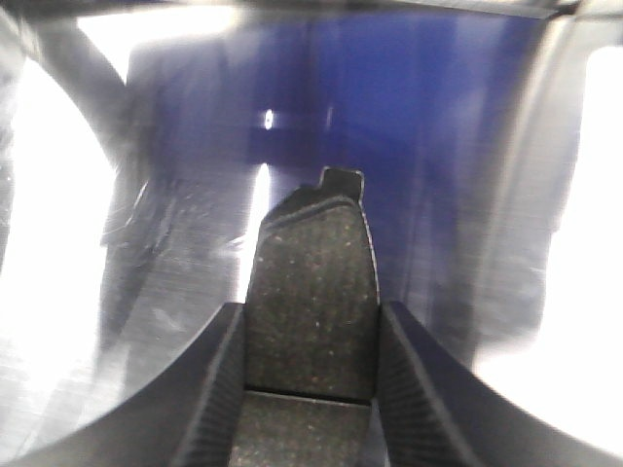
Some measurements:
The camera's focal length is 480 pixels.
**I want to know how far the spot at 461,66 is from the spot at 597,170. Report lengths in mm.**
That's roughly 137 millimetres.

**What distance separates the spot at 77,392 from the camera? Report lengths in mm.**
309 millimetres, roughly.

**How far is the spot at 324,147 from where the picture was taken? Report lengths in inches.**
The spot at 324,147 sits about 15 inches away.

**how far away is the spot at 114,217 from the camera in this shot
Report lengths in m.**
Maybe 0.36 metres.

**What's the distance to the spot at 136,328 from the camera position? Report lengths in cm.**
About 32 centimetres from the camera.

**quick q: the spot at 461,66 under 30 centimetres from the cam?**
No.

